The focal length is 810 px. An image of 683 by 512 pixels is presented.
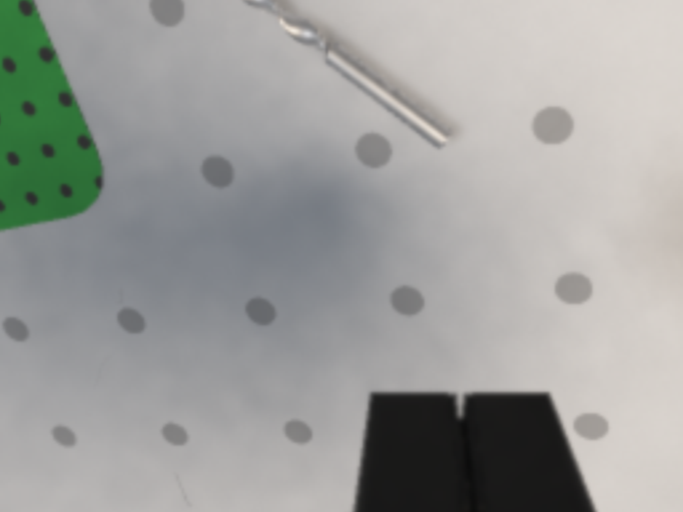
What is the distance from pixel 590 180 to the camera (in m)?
0.15

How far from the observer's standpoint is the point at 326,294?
173 millimetres

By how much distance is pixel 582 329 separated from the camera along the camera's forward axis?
16.2 cm

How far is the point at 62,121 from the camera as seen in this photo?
0.17 m

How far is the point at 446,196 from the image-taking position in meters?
0.16

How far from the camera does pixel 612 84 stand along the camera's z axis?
0.14m
